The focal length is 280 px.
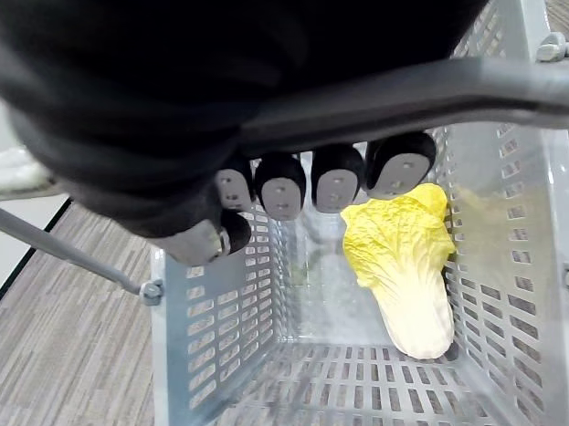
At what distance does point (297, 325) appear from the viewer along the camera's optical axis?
1.150 ft

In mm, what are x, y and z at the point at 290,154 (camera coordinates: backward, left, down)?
(-86, -2, -18)

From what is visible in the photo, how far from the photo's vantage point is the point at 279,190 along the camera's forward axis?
89 mm

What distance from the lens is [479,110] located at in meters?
0.064

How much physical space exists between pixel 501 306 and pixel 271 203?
18.3cm

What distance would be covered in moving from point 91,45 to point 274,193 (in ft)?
0.194

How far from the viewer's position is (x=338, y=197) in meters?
0.094

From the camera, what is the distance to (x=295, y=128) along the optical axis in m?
0.072

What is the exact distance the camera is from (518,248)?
152mm

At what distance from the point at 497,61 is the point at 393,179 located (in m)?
0.038

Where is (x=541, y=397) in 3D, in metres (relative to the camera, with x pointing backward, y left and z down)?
(-0.137, -0.133, 0.095)

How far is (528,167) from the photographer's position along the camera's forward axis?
0.137 meters

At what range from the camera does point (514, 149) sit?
148 millimetres

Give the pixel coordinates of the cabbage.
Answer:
(405,267)

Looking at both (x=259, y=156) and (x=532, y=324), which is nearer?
(x=259, y=156)

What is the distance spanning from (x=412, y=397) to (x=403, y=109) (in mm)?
251

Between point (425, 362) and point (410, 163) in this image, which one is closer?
point (410, 163)

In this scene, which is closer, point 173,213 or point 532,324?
point 173,213
